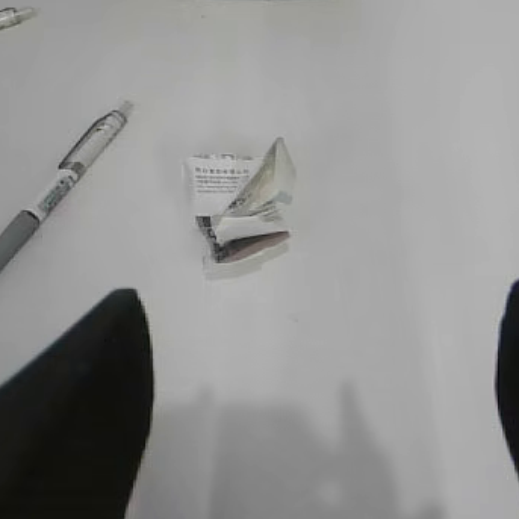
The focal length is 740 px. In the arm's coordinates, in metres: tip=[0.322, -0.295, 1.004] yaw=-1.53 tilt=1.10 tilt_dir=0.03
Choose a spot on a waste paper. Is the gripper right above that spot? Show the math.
Waste paper: pixel (241, 206)
Going straight down, the gripper lands: below the picture
Offset right in the picture ≈ -0.041 m
Offset up in the picture ≈ 0.182 m
Picture right, in the arm's axes = (cos(yaw), sin(yaw)) = (cos(-1.53), sin(-1.53)) = (0.041, -0.999)
Picture up, in the arm's axes = (-sin(yaw), cos(yaw)) = (0.999, 0.041)
Move = offset right × picture right + offset up × picture up = -0.041 × (0.041, -0.999) + 0.182 × (0.999, 0.041) = (0.180, 0.048) m
Goal = tip + move = (0.322, -0.295) + (0.180, 0.048) = (0.502, -0.247) m
Distance to move = √(0.180² + 0.048²) = 0.186 m
Lined up (within 0.02 m)? 0.186 ≥ 0.02, so no
